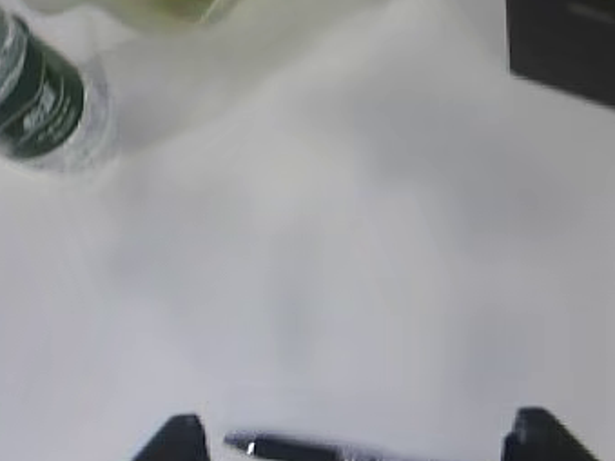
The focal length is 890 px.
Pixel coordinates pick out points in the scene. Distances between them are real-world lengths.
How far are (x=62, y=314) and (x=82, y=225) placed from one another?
0.047 metres

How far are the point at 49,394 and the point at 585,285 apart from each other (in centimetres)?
26.5

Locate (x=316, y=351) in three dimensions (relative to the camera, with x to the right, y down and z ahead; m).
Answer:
(0.004, 0.057, 0.422)

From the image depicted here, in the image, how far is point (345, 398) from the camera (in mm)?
413

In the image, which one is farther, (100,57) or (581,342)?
(100,57)

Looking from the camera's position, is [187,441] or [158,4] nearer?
[187,441]

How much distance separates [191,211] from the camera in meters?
0.457

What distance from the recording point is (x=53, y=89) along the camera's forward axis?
1.397ft

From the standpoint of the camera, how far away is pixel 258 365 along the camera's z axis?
427 mm

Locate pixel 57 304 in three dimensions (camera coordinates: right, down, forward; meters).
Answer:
(-0.127, 0.038, 0.462)

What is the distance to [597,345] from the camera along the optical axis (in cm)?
39.0

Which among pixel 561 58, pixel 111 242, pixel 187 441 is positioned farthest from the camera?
pixel 111 242

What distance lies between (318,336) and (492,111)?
13.8 cm

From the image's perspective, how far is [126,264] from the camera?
45.9 centimetres

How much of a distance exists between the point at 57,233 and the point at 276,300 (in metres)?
0.126

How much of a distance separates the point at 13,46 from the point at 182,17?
109 mm

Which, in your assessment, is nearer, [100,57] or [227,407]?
[227,407]

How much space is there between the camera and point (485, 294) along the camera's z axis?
40.8cm

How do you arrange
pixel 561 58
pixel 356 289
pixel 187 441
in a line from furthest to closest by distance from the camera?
pixel 356 289 > pixel 561 58 > pixel 187 441

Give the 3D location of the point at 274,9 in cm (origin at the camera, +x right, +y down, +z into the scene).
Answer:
(-1.7, -11.6, 47.4)

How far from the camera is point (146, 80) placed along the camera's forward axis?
483mm

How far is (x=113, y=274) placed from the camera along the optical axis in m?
0.459

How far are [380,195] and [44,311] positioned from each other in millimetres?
182
